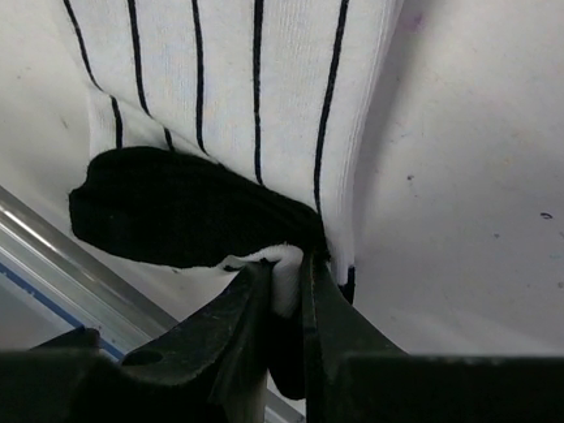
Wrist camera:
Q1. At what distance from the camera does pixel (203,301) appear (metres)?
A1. 0.219 metres.

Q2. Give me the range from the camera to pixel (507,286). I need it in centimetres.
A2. 12.9 centimetres.

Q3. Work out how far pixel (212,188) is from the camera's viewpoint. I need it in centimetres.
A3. 14.1 centimetres.

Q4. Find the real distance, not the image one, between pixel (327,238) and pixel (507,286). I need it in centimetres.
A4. 4.8 centimetres.

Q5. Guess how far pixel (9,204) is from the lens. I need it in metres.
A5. 0.244 metres.

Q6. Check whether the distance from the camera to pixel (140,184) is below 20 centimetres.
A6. Yes.

